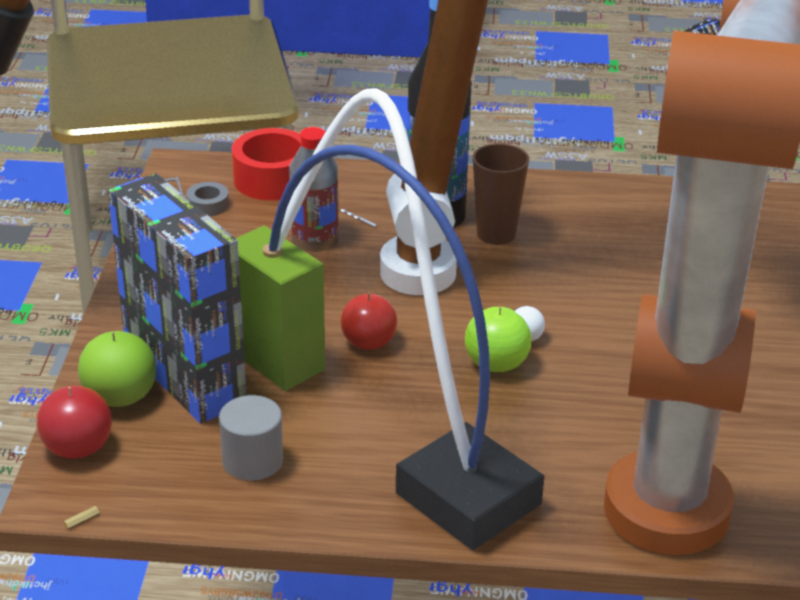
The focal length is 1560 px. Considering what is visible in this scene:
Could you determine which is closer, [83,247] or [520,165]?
[520,165]

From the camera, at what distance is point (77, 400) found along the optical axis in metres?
1.55

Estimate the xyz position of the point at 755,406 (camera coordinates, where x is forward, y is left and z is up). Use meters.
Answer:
(1.665, -0.380, -0.114)

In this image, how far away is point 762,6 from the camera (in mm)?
1311

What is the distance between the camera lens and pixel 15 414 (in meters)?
2.80

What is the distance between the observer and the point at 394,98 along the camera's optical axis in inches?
148.91

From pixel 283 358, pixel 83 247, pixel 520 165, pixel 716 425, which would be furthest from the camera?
pixel 83 247

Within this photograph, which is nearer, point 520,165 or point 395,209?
point 395,209

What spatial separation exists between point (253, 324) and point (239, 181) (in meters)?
0.38

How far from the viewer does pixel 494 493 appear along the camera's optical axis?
1.49 m

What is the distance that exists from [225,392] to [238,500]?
0.456 ft

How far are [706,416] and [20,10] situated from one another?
0.79 metres

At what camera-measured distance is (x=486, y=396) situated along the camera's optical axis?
4.712 feet

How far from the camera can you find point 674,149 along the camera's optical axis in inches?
45.90

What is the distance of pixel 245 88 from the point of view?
9.327 feet

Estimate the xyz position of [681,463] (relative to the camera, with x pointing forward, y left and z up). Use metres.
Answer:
(1.445, -0.261, -0.151)

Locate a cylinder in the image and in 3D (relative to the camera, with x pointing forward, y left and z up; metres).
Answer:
(251,437), at (1.524, 0.145, -0.134)

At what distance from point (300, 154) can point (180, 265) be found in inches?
13.94
